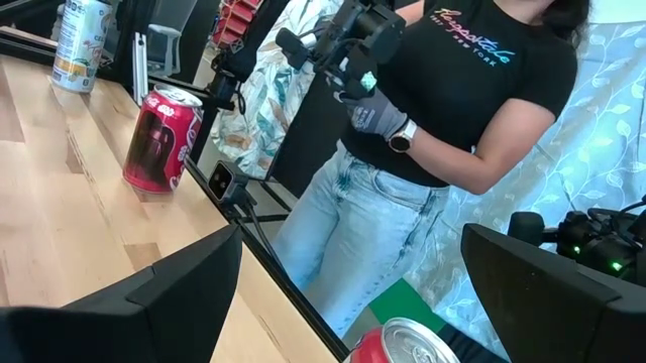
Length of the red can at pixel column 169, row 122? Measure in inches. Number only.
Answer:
5.2
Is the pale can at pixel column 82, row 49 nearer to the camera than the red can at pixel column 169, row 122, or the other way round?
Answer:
red can
